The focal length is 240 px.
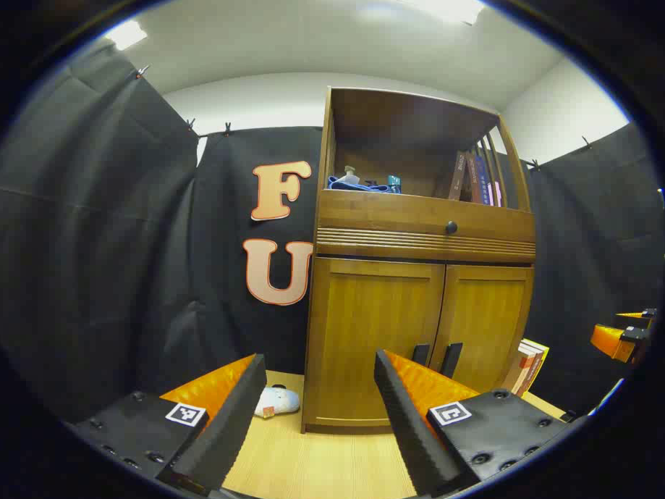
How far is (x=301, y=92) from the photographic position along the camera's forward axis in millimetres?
1167

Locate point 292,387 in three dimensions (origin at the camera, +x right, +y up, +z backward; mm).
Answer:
(-160, -663, -805)

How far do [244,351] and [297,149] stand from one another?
1173mm

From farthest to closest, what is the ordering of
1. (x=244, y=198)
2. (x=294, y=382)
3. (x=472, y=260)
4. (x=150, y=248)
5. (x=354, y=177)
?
1. (x=244, y=198)
2. (x=294, y=382)
3. (x=150, y=248)
4. (x=354, y=177)
5. (x=472, y=260)

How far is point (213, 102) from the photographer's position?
1.120 m

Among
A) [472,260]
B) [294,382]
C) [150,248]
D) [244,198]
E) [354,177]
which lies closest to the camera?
[472,260]

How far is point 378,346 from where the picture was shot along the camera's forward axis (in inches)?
17.31

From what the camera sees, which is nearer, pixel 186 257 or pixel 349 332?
pixel 349 332

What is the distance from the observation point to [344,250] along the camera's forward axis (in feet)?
1.489

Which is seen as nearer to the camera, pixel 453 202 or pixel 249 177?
pixel 453 202

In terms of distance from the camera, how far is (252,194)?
1.018 metres

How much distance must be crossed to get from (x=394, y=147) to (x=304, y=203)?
1.606ft

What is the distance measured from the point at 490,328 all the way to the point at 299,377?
856 mm

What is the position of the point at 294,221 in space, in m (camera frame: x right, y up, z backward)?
(-0.165, 0.141, -0.999)

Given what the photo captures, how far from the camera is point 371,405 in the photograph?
43.3 cm

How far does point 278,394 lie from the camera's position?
23.35 inches

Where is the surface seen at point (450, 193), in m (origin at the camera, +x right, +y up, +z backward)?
(0.386, 0.205, -0.666)

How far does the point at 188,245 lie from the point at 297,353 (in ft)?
2.524

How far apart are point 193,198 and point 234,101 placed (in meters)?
0.835

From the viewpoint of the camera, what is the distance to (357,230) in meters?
0.457

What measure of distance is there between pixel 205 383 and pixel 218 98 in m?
1.790

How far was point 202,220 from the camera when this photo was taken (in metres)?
0.980
